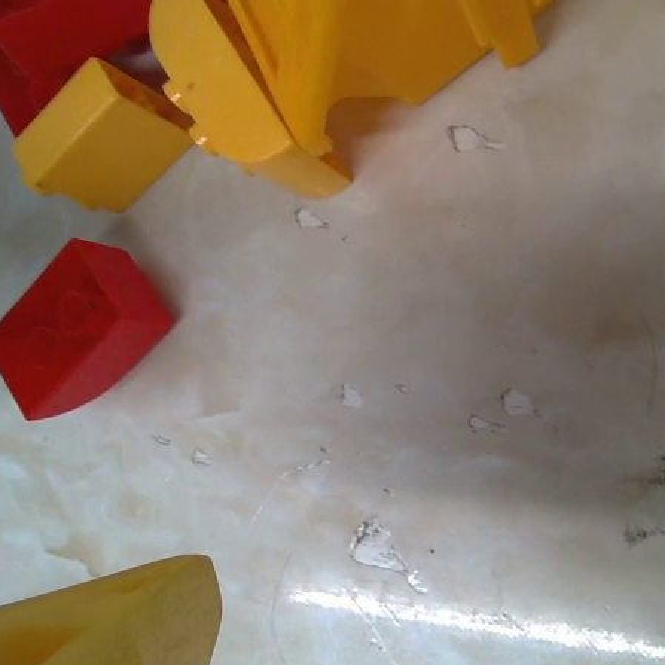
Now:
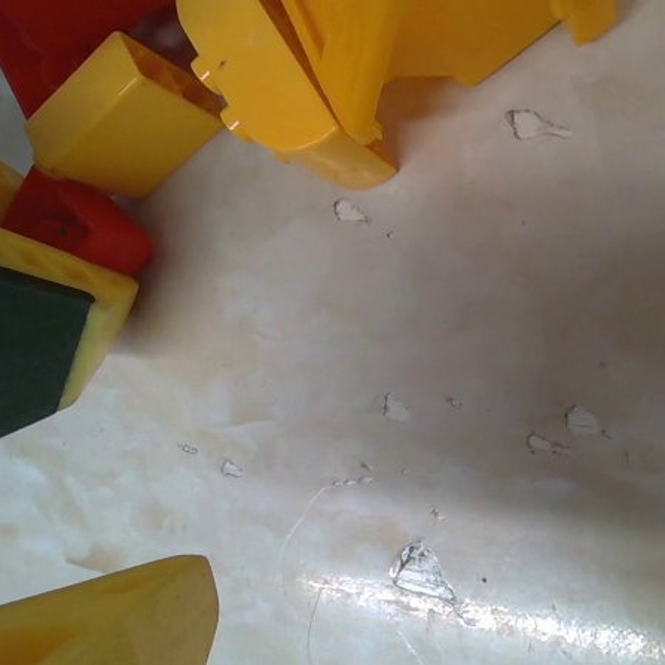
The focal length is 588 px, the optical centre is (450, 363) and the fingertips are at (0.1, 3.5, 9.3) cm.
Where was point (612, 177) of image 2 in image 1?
[539, 184]
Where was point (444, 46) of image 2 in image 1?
[388, 69]
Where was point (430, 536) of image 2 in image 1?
[383, 512]
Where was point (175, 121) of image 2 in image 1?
[149, 137]
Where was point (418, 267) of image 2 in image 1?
[370, 267]
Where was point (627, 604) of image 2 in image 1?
[558, 568]
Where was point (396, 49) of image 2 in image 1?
[340, 70]
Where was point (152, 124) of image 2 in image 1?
[128, 140]
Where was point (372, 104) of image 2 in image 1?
[321, 120]
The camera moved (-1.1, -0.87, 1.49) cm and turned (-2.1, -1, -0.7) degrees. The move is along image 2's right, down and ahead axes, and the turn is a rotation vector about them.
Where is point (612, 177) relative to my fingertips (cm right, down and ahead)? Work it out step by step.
Match in image 1: (539, 184)
Lens distortion: small
With the camera's turn undone = (539, 184) rotated by (2.1, 1, 0.7) degrees = (553, 161)
Shift in x = 553 - 612 = -59 px
Pixels from centre = 553 - 450 = 103 px
Depth = (focal length · move right - pixels from centre · move ahead) / shift = (588 · (-1.1) - 103 · 1.49) / (-59) = (-646.8 - 153.47) / (-59) = -800.27 / (-59) = 13.6 cm
Right of the camera = (x - centre x) · depth / focal length = (612 - 450) · 13.6 / 588 = 3.7 cm
Down from the camera = (y - centre y) · depth / focal length = (177 - 363) · 13.6 / 588 = -4.3 cm
Offset = (right, down, depth) - fingertips = (3.7, -4.3, 13.6) - (0.1, 3.5, 9.3) = (3.6, -7.8, 4.3) cm
Between the fingers? no
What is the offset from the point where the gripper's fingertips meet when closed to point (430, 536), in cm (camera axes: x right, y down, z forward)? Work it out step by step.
Match in image 1: (383, 512)
Lens distortion: small
With the camera's turn undone = (383, 512) rotated by (2.1, 1, 0.7) degrees = (392, 488)
Shift in y = 488 - 536 = -48 px
Pixels from centre = 488 - 363 = 125 px
Depth = (focal length · move down - pixels from centre · move ahead) / shift = (588 · (-0.87) - 125 · 1.49) / (-48) = (-511.56 - 186.25) / (-48) = -697.81 / (-48) = 14.5 cm
Right of the camera = (x - centre x) · depth / focal length = (430 - 450) · 14.5 / 588 = -0.5 cm
Down from the camera = (y - centre y) · depth / focal length = (536 - 363) · 14.5 / 588 = 4.3 cm
Offset = (right, down, depth) - fingertips = (-0.5, 4.3, 14.5) - (0.1, 3.5, 9.3) = (-0.6, 0.8, 5.2) cm
Between the fingers? no
